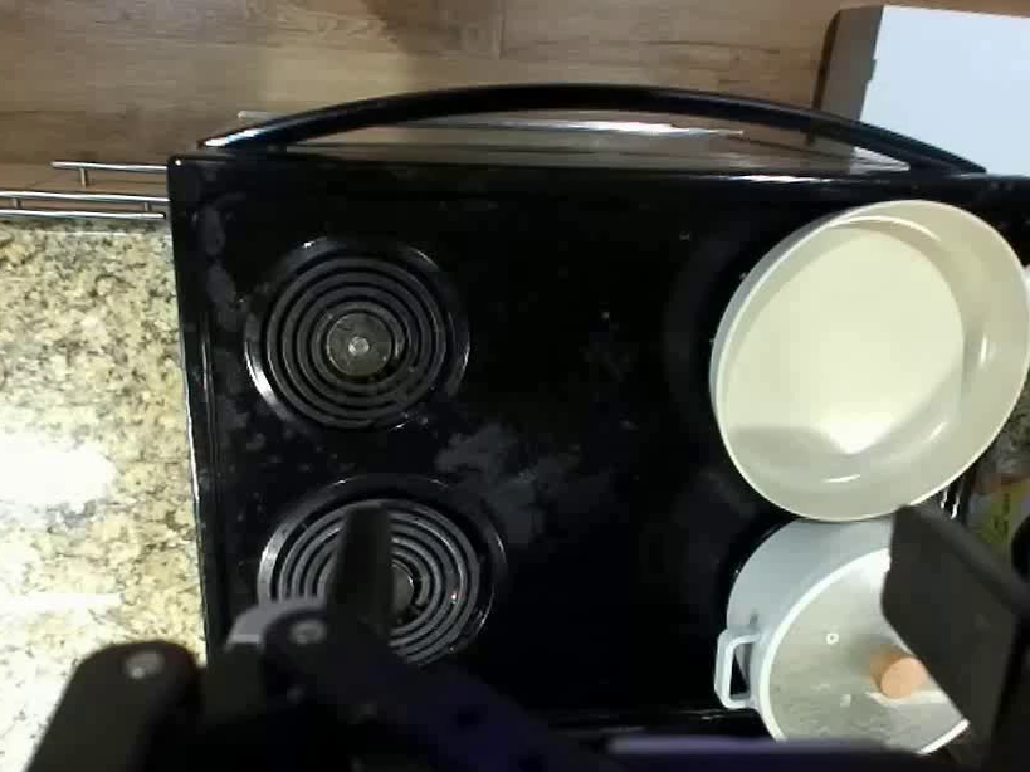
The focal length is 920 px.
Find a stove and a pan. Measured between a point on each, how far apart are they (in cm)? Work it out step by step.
Stove: pixel (453, 303), depth: about 76.7 cm
Pan: pixel (873, 337), depth: about 84.1 cm
Gap in the image plane: about 38.1 cm
Depth gap = 84.1 - 76.7 = 7.4 cm
Distance = sqrt(gap in the image plane^2 + depth gap^2) = sqrt(38.1^2 + 7.4^2) = 38.8 cm
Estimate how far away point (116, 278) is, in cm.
74.3
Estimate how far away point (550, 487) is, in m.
0.849
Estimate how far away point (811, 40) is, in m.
1.639
